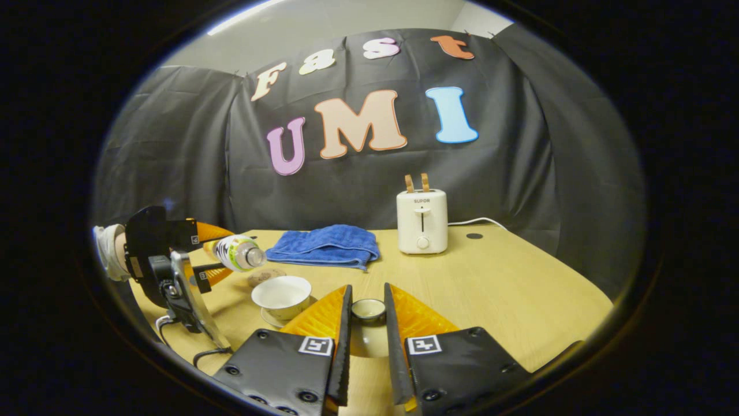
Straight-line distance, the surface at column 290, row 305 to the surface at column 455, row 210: 0.642 m.
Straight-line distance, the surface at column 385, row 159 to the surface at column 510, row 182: 0.513 m.
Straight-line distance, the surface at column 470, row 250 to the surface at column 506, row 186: 0.351 m.
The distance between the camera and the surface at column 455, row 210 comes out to 0.652 m.
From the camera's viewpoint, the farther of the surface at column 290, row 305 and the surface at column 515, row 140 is the surface at column 515, row 140.
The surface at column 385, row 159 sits 0.736 m from the camera.
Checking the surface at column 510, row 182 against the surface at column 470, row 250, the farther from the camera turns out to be the surface at column 510, row 182.
